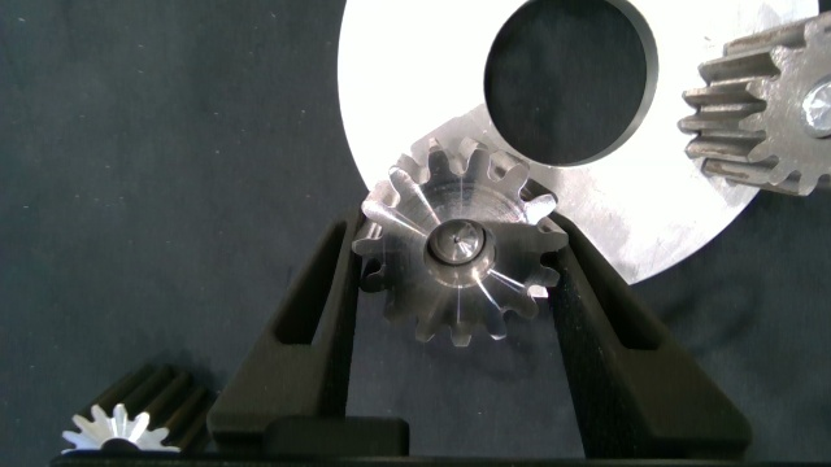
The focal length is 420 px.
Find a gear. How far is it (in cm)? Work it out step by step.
Position in the image: (455, 241)
Endpoints: (377, 185), (539, 298)
Apparent span = √((539 - 377)² + (298 - 185)²) = 198 px
Physical span ≈ 5.1 cm
Depth = focal length × physical span / apparent span = 420 × 5.1 / 198 = 10.8 cm
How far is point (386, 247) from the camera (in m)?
0.100
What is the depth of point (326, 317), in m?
0.081
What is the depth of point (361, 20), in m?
0.122
